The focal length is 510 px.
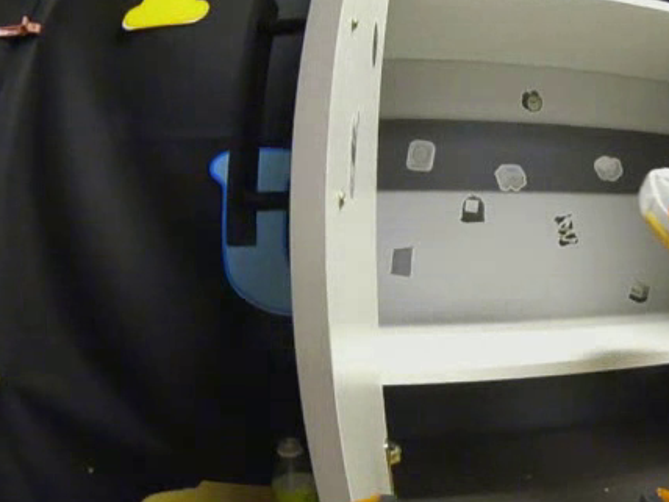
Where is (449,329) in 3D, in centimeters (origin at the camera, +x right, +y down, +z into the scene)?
(13.9, 11.0, 59.5)

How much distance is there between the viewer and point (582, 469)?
485 millimetres

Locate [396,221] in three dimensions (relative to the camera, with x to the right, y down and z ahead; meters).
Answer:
(0.086, -0.047, 0.702)

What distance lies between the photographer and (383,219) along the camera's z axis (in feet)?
2.31

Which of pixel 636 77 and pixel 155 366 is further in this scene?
pixel 155 366

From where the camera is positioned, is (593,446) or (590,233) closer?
(593,446)

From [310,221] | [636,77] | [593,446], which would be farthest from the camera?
[636,77]

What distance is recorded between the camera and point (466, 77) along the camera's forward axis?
0.69 meters

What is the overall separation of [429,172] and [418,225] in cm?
8.8

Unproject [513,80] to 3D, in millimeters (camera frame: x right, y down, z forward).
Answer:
(254, -299, 685)

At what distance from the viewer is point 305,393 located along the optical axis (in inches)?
7.75

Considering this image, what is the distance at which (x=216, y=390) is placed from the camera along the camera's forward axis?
2.704 feet

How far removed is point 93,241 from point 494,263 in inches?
27.36

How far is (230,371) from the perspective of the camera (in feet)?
2.69

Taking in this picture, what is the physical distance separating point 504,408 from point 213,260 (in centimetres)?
52.9

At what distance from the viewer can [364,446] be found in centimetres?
26.5

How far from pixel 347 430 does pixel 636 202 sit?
656mm

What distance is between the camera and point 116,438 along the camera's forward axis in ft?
2.77

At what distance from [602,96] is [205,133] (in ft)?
2.15

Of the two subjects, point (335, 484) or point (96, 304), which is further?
point (96, 304)

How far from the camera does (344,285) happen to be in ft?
0.78

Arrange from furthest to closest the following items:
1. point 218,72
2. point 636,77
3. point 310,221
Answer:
point 218,72 → point 636,77 → point 310,221

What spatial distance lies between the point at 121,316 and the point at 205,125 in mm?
392
